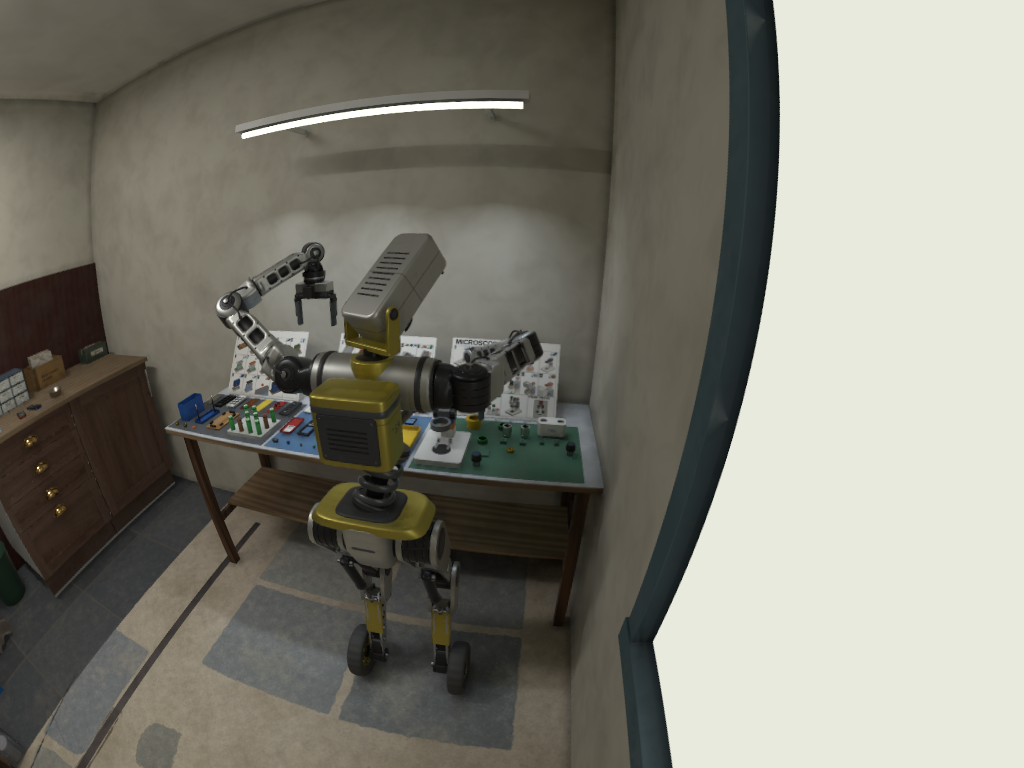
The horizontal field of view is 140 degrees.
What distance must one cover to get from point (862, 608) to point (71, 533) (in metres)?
2.770

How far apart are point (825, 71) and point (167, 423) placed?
310.6 centimetres

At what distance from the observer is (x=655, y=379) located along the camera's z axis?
768 mm

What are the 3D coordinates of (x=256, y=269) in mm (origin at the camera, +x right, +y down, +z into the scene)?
(-1179, -528, 1633)

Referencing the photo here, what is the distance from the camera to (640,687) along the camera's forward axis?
1.572 ft

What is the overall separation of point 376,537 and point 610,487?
24.95 inches

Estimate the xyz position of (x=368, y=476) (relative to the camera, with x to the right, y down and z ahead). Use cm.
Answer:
(-34.5, 22.2, 94.9)

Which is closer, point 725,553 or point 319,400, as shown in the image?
point 725,553

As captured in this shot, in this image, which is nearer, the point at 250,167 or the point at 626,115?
the point at 626,115

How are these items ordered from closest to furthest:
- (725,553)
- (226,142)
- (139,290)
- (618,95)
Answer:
(725,553), (618,95), (226,142), (139,290)

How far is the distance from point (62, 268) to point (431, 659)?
3.015 m

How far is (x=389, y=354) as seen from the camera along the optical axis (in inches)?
33.17

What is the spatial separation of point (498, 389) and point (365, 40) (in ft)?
5.108

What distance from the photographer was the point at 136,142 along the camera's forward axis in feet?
4.554

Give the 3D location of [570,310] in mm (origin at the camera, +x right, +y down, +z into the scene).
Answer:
(228, -286, 1603)

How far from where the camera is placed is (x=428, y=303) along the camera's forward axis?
1638mm

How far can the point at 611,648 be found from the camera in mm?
820

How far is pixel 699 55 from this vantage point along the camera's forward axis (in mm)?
466

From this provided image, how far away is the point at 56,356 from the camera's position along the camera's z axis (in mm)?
1373

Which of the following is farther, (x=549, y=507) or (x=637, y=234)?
(x=549, y=507)

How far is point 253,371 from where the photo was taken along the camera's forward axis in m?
1.642

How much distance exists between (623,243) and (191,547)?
2.474 metres

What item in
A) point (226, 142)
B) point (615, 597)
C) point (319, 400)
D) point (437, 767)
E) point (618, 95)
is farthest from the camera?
point (226, 142)
